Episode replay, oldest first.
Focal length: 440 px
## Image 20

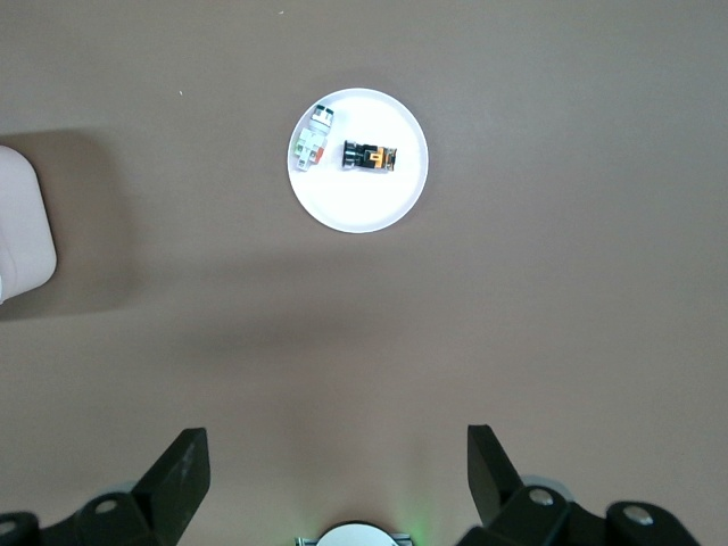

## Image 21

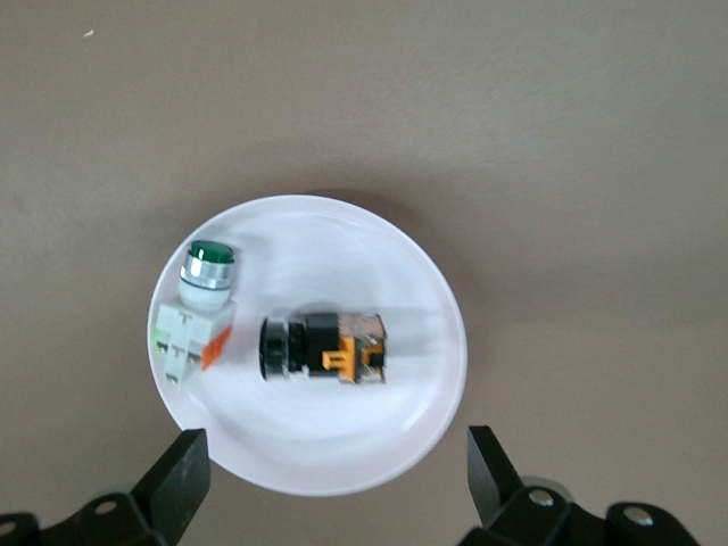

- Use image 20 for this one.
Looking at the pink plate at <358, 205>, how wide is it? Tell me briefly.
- The pink plate at <358, 205>: about 18.5cm.
